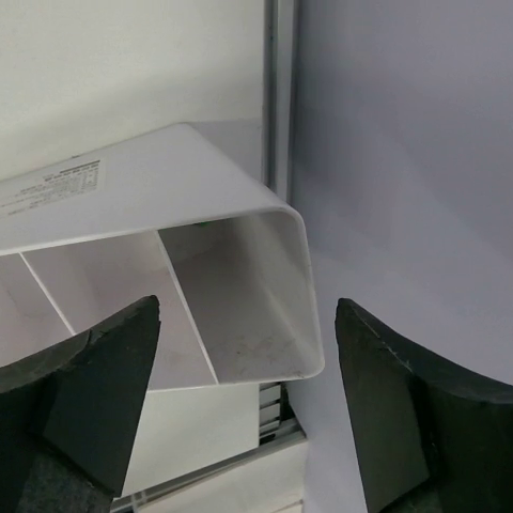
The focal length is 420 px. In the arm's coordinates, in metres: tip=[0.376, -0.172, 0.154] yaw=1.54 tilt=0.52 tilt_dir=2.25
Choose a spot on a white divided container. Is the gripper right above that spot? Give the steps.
White divided container: at (9, 282)
Going straight down, the gripper lands at: (164, 175)
Error right in the picture ≈ -0.101 m
Error up in the picture ≈ -0.052 m
Picture right, in the arm's axes = (cos(yaw), sin(yaw)) = (cos(1.54), sin(1.54)) = (0.031, 1.000)
Picture up, in the arm's axes = (-sin(yaw), cos(yaw)) = (-1.000, 0.031)
Move = error right * picture right + error up * picture up = -0.101 * (0.031, 1.000) + (-0.052) * (-1.000, 0.031) = (0.049, -0.103) m
New position = tip + move = (0.376, -0.172) + (0.049, -0.103) = (0.425, -0.275) m
Length of the move = sqrt(0.049^2 + (-0.103)^2) = 0.114 m
Lined up (within 0.02 m)? 0.114 >= 0.02, so no
